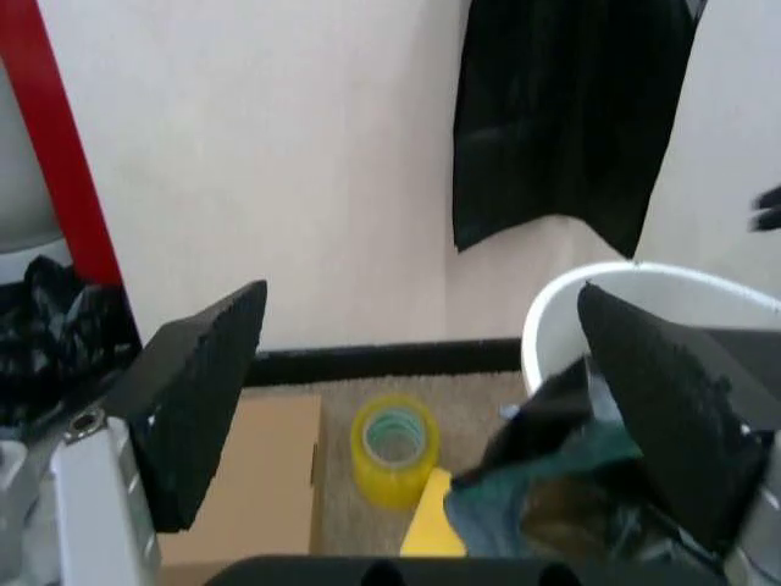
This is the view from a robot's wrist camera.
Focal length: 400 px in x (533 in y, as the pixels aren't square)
How far should the jaws open to grab the yellow tape roll @ [388, 476], in inches? Answer: approx. 4.6 inches
Which is at less depth: the yellow tape roll @ [388, 476] or the garbage bag @ [66, 326]? Answer: the yellow tape roll
